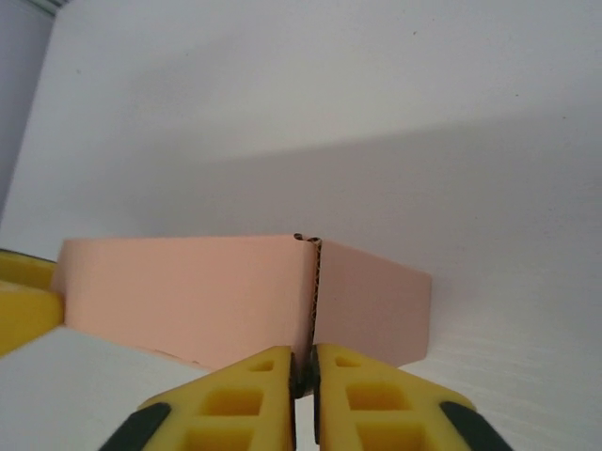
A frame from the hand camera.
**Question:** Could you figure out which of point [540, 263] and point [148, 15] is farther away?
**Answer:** point [148, 15]

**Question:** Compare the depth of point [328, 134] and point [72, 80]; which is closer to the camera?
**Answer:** point [328, 134]

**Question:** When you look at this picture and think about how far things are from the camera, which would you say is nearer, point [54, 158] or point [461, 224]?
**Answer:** point [461, 224]

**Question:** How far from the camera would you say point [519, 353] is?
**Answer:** about 15.0 cm

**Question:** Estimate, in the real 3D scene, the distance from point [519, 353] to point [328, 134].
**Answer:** about 15.5 cm

